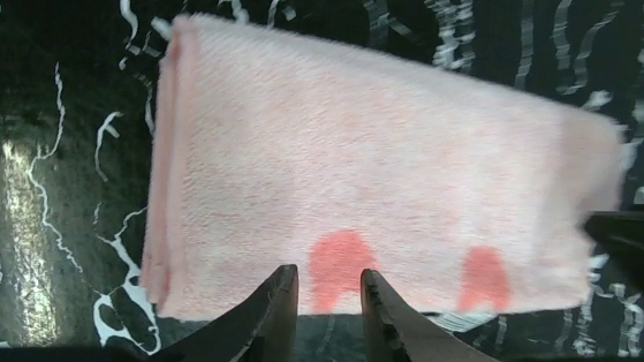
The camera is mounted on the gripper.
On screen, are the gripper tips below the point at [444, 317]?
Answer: No.
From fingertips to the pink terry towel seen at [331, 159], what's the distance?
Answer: Estimated at 0.064 metres.
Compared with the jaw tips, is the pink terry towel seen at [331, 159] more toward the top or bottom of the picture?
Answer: The pink terry towel seen at [331, 159] is nearer the top of the picture than the jaw tips.
